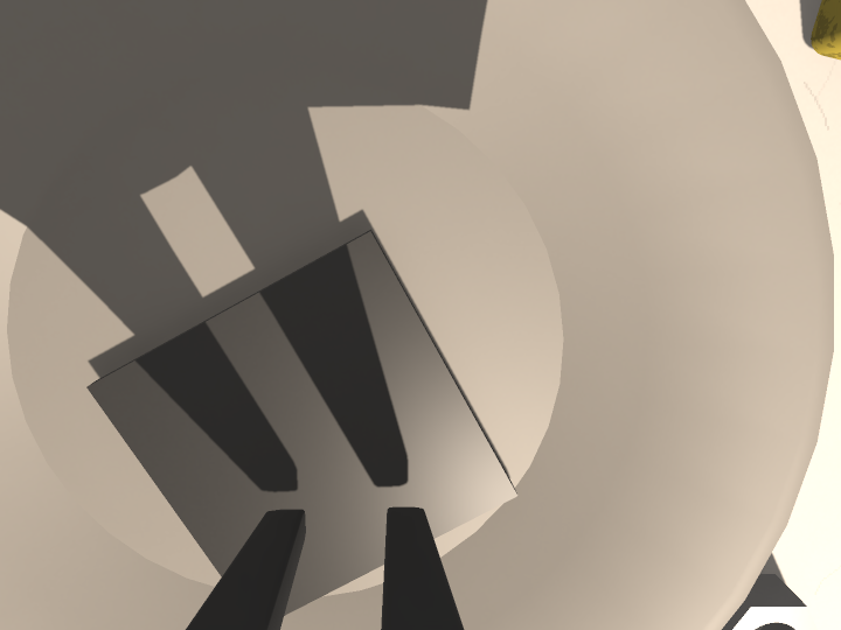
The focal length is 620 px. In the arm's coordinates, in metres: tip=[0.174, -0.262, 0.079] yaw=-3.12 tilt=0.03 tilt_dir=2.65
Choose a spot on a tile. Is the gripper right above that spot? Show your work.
Tile: at (308, 420)
Spot straight below the gripper: (349, 498)
Error right in the image ≈ -0.006 m
Error up in the image ≈ 0.014 m
Image right, in the arm's axes = (cos(yaw), sin(yaw)) = (cos(-3.12), sin(-3.12)) = (-1.000, -0.022)
Image up, in the arm's axes = (-sin(yaw), cos(yaw)) = (0.022, -1.000)
Move = error right × image right + error up × image up = -0.006 × (-1.000, -0.022) + 0.014 × (0.022, -1.000) = (0.006, -0.014) m
Target = tip + move = (0.174, -0.262) + (0.006, -0.014) = (0.180, -0.276) m
Distance to move = √(0.006² + (-0.014)²) = 0.015 m
Lined up (within 0.02 m)? 0.015 < 0.02, so yes
